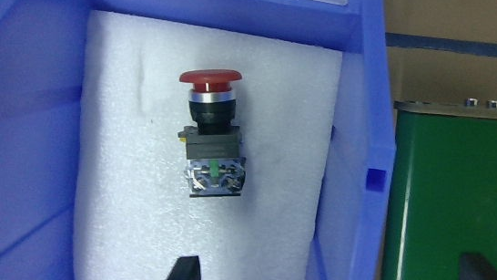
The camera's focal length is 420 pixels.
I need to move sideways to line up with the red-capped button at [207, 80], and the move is 6.4 centimeters to the left.
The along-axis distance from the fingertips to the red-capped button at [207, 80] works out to 9.6 centimeters.
